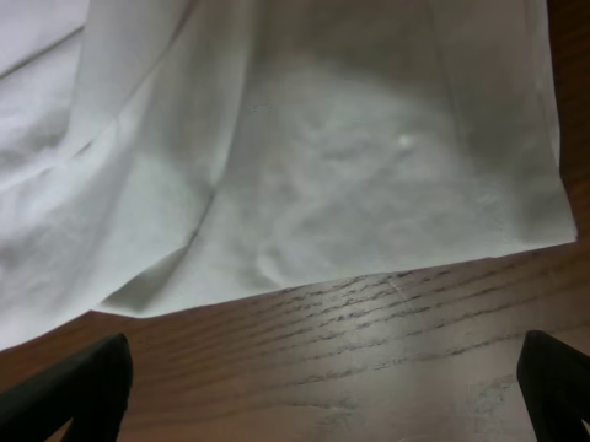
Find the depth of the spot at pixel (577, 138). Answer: 12.2 cm
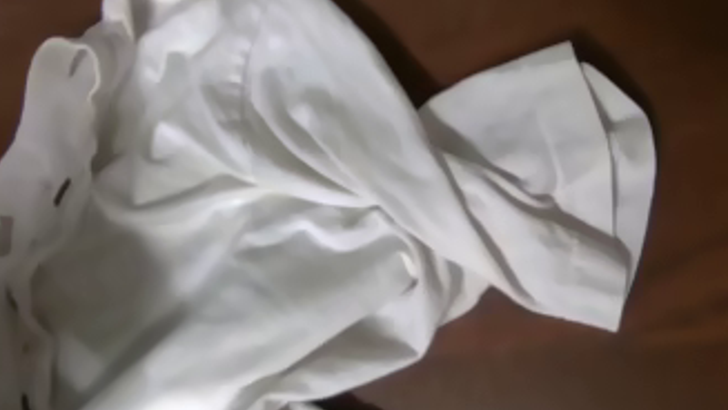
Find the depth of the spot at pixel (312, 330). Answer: 31.8 cm
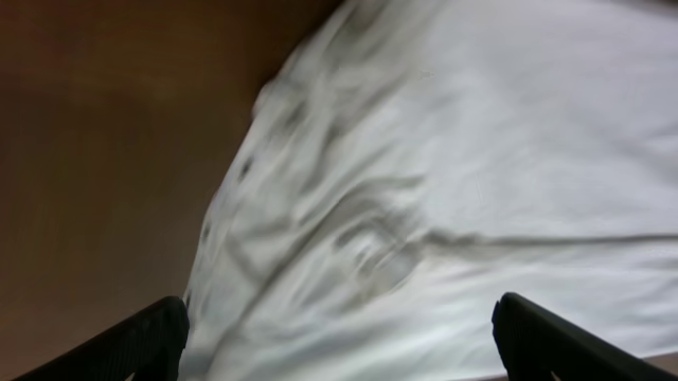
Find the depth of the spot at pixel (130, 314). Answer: 26.8 cm
